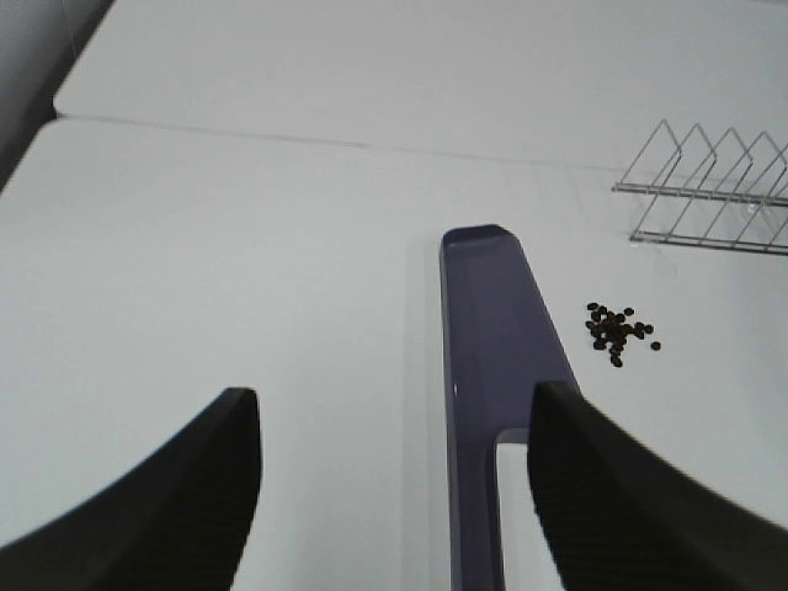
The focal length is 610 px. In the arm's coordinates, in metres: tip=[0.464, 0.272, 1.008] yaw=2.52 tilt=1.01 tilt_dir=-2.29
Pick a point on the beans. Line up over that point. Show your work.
Beans: at (619, 331)
Going straight down, the gripper lands: below the picture
Error right in the picture ≈ 0.255 m
Error up in the picture ≈ 0.222 m
Picture right, in the arm's axes = (cos(yaw), sin(yaw)) = (cos(2.52), sin(2.52)) = (-0.813, 0.582)
Picture up, in the arm's axes = (-sin(yaw), cos(yaw)) = (-0.582, -0.813)
Move = error right * picture right + error up * picture up = 0.255 * (-0.813, 0.582) + 0.222 * (-0.582, -0.813) = (-0.337, -0.032) m
Goal = tip + move = (0.464, 0.272) + (-0.337, -0.032) = (0.127, 0.240) m
Distance to move = sqrt((-0.337)^2 + (-0.032)^2) = 0.339 m
Lined up to begin with (within 0.02 m)? 0.339 >= 0.02, so no
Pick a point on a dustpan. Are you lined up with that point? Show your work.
Dustpan: at (486, 369)
Going straight down, the gripper lands: below the picture
Error right in the picture ≈ 0.132 m
Error up in the picture ≈ 0.173 m
Picture right, in the arm's axes = (cos(yaw), sin(yaw)) = (cos(2.52), sin(2.52)) = (-0.813, 0.582)
Picture up, in the arm's axes = (-sin(yaw), cos(yaw)) = (-0.582, -0.813)
Move = error right * picture right + error up * picture up = 0.132 * (-0.813, 0.582) + 0.173 * (-0.582, -0.813) = (-0.208, -0.064) m
Goal = tip + move = (0.464, 0.272) + (-0.208, -0.064) = (0.256, 0.208) m
Distance to move = sqrt((-0.208)^2 + (-0.064)^2) = 0.218 m
Lined up (within 0.02 m)? 0.218 >= 0.02, so no
